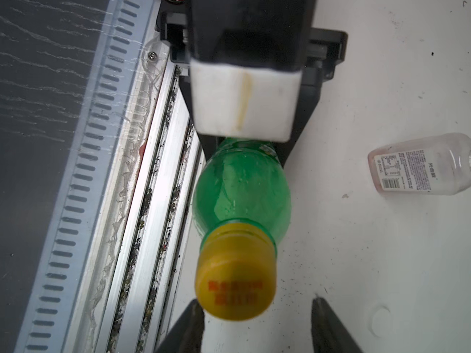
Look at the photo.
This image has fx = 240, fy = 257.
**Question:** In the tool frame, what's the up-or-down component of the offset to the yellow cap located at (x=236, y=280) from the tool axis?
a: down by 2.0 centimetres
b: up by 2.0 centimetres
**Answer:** b: up by 2.0 centimetres

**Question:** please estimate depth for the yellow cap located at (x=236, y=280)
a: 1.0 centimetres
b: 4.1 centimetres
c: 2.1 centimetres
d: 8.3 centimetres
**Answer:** d: 8.3 centimetres

